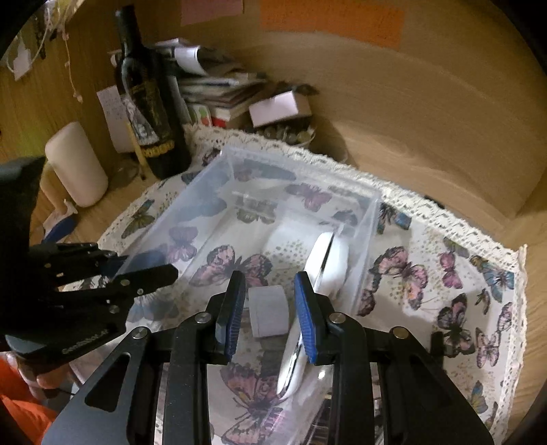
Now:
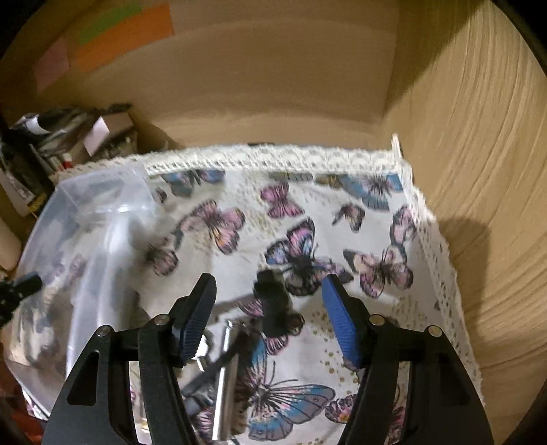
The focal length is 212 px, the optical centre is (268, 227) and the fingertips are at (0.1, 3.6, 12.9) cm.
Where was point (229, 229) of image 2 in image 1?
[417, 284]
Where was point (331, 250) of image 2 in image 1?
[471, 325]
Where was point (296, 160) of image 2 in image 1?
[462, 234]
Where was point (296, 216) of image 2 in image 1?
[458, 289]
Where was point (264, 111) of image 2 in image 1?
[444, 170]
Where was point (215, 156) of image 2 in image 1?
[406, 201]
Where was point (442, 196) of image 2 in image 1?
[536, 308]
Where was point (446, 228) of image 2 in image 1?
[529, 332]
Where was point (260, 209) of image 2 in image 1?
[438, 273]
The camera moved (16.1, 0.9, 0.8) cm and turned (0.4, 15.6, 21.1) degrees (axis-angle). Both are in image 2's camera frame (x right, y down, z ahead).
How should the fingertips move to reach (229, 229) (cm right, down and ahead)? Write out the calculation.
Match in image 1: (417, 284)
Lens distortion: too large to triangulate
Depth by eye ≈ 21.4 cm
Right of the camera = (x - centre x) * depth / focal length = (229 - 268) * 21.4 / 212 = -3.9 cm
Down from the camera = (y - centre y) * depth / focal length = (229 - 227) * 21.4 / 212 = 0.2 cm
Offset = (right, down, depth) - fingertips = (-3.9, 0.2, 21.4) - (0.1, 3.6, 12.9) = (-4.0, -3.4, 8.5) cm
Would closing now pinch that exact spot? no
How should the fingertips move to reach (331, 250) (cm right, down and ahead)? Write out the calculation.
Match in image 1: (471, 325)
Lens distortion: too large to triangulate
Depth by eye ≈ 19.4 cm
Right of the camera ≈ 6.0 cm
Down from the camera ≈ 2.2 cm
Offset = (right, down, depth) - fingertips = (6.0, 2.2, 19.4) - (0.1, 3.6, 12.9) = (5.9, -1.4, 6.5) cm
Would closing now pinch that exact spot? no
